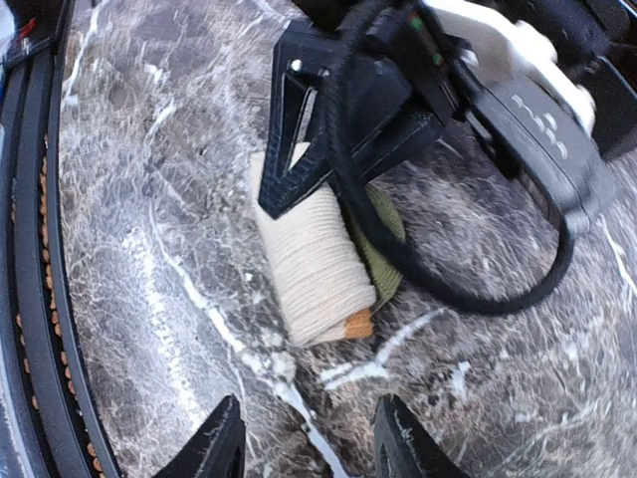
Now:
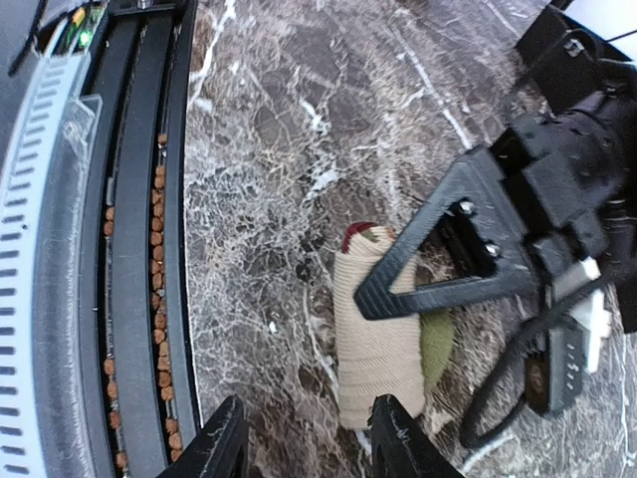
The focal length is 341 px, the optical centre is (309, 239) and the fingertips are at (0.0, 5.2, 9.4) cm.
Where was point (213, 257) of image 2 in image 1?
[79, 203]
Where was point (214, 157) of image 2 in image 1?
[79, 132]
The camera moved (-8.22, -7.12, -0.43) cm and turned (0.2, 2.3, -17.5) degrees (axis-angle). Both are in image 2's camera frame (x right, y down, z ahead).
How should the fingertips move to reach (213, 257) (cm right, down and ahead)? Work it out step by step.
Same point in image 1: (79, 203)
Lens distortion: too large to triangulate
Depth by eye ≈ 17.1 cm
Right of the camera = (x - centre x) · depth / focal length = (213 - 309) · 17.1 / 341 = -4.8 cm
Down from the camera = (y - centre y) · depth / focal length = (257 - 239) · 17.1 / 341 = 0.9 cm
From the fingertips = (right, down, depth) - fingertips = (-4.8, 0.9, 17.1) - (0.0, 5.2, 9.4) = (-4.8, -4.3, 7.7) cm
If I closed now, would that point be between the fingertips? no
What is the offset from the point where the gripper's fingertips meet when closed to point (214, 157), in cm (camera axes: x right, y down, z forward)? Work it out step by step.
Same point in image 1: (79, 132)
Lens distortion: too large to triangulate
Depth by eye ≈ 19.0 cm
Right of the camera ≈ -5.5 cm
Down from the camera ≈ -4.8 cm
From the fingertips = (right, down, depth) - fingertips = (-5.5, -4.8, 19.0) - (0.0, 5.2, 9.4) = (-5.5, -10.0, 9.6) cm
If I closed now, would that point be between the fingertips? no
